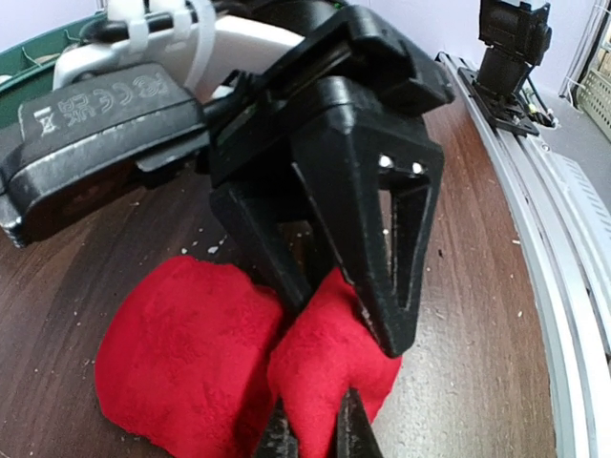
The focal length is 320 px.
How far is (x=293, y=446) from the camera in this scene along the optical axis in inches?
2.47

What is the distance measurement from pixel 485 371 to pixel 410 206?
0.087 m

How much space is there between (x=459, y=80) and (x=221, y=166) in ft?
1.415

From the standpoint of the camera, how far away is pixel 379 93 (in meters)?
0.087

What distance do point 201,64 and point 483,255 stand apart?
0.574 feet

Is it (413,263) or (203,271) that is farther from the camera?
(203,271)

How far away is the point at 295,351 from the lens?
8.8 centimetres

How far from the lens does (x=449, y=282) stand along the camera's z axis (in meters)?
0.159

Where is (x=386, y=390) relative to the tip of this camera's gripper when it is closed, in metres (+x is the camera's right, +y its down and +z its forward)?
(0.023, 0.000, 0.005)

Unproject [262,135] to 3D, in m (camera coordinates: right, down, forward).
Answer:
(-0.016, -0.032, 0.096)

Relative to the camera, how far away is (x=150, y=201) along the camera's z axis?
0.592 ft

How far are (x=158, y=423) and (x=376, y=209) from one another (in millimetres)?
104

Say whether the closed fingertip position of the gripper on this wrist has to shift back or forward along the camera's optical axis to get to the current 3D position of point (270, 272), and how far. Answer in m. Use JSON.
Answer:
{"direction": "forward", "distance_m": 0.025}

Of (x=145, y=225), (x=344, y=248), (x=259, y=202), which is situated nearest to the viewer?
(x=344, y=248)

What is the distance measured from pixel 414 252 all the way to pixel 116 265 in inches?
5.70

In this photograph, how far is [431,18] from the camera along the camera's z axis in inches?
18.28

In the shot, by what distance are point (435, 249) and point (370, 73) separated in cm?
11.7

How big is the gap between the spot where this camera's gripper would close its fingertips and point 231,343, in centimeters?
3.8

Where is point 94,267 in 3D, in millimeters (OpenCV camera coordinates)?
(-118, 16, 144)

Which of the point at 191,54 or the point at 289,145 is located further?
the point at 289,145

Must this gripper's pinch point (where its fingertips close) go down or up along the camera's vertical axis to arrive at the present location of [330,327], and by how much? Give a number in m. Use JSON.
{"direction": "up", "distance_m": 0.025}

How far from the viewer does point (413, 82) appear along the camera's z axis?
83 mm

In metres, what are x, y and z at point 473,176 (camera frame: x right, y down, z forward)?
(0.125, -0.048, 0.229)

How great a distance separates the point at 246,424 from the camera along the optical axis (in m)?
0.098

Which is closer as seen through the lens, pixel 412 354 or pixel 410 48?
pixel 410 48

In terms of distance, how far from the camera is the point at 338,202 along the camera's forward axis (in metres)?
0.084

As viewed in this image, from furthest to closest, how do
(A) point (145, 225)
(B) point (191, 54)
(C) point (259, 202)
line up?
(A) point (145, 225) → (C) point (259, 202) → (B) point (191, 54)
